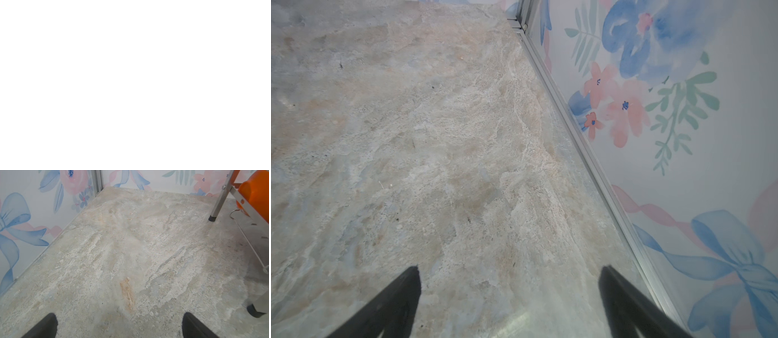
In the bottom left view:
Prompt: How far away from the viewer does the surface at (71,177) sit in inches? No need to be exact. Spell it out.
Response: fifteen inches

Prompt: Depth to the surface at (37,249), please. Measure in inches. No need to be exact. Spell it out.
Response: twelve inches

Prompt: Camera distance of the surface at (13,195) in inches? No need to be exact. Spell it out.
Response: nine inches

